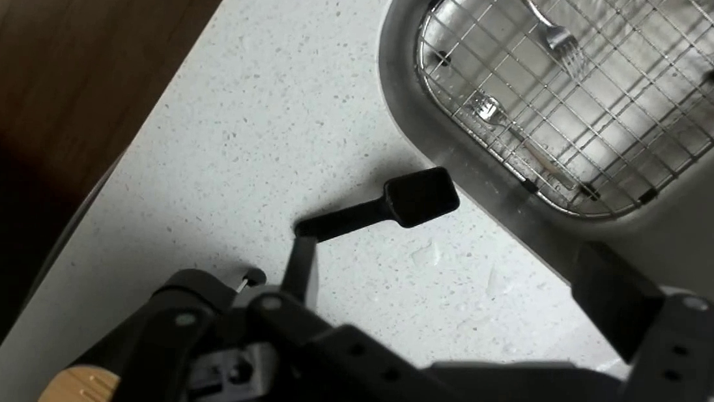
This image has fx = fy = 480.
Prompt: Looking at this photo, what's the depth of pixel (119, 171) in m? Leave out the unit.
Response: 0.444

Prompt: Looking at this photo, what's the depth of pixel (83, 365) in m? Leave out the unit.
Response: 0.268

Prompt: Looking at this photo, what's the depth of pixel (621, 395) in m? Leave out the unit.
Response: 0.077

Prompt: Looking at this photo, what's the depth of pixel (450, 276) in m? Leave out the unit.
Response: 0.432

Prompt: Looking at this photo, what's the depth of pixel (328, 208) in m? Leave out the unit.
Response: 0.428

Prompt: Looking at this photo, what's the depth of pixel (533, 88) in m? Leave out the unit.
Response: 0.590

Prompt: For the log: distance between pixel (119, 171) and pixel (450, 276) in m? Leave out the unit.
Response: 0.320

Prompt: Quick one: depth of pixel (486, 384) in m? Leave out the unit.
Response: 0.091

